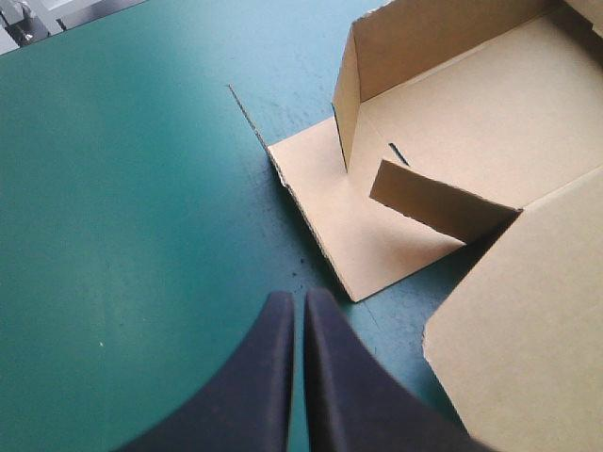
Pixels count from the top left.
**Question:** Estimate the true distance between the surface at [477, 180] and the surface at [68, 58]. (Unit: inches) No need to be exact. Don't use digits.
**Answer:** twenty inches

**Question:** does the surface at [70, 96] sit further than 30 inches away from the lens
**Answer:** no

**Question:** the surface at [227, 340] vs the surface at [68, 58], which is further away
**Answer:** the surface at [68, 58]

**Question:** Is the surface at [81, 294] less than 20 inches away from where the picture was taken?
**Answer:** yes

